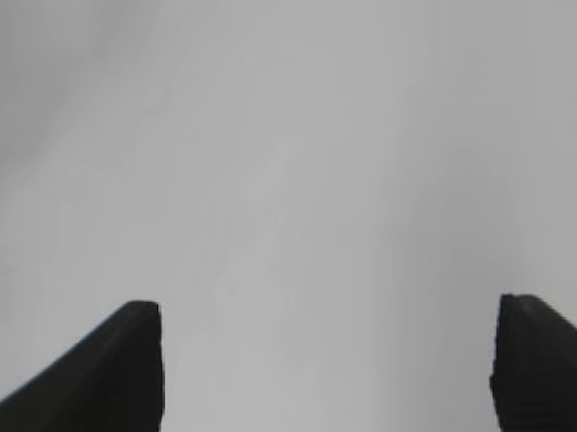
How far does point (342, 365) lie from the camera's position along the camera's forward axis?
1.216 ft

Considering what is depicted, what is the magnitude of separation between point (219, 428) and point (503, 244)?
19.1cm

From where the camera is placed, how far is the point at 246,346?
14.85 inches

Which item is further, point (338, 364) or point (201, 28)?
point (201, 28)

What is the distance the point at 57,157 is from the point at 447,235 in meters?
0.236

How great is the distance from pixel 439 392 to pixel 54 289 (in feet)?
0.744

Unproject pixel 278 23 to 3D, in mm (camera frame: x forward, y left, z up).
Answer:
(408, 6, 119)

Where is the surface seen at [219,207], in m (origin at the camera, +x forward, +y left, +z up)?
(0.391, 0.040, 0.005)

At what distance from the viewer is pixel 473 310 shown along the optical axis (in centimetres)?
36.8

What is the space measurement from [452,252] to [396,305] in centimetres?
4.5

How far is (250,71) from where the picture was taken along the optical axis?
40.4cm

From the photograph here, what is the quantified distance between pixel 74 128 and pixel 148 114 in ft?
0.146

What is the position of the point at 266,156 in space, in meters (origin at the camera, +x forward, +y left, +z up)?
(0.394, 0.013, 0.036)

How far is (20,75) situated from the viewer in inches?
16.40

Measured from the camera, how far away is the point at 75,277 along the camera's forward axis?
0.392 meters

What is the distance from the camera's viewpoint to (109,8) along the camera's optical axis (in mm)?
420

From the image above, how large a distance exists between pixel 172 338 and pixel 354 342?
0.104 m

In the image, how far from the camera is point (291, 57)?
0.404 m

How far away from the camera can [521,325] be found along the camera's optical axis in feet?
0.339

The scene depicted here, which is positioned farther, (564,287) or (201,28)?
(201,28)
